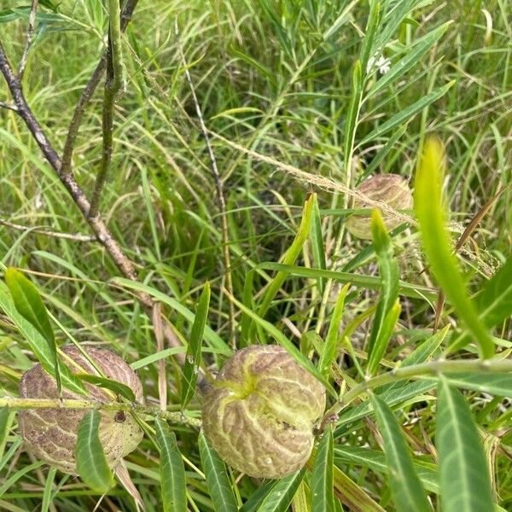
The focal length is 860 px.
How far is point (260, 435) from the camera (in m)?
0.408
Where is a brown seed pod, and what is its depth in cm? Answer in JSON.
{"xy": [264, 411], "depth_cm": 41.4}
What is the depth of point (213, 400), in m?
0.427
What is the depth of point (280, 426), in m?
0.411
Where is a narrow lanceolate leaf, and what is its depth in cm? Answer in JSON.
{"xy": [441, 241], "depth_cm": 27.4}
